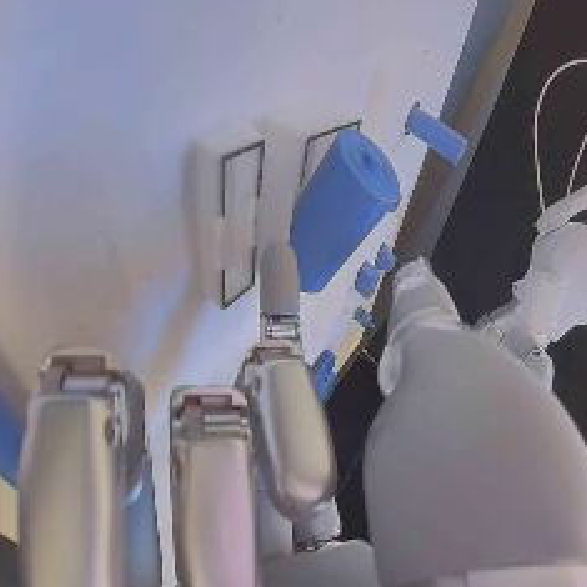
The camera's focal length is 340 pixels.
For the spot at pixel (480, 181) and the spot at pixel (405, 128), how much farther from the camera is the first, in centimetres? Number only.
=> 43.3
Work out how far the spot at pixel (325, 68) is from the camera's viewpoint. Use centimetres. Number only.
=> 13.5
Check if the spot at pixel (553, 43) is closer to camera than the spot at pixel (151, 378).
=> No.
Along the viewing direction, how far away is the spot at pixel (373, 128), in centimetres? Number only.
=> 19.1
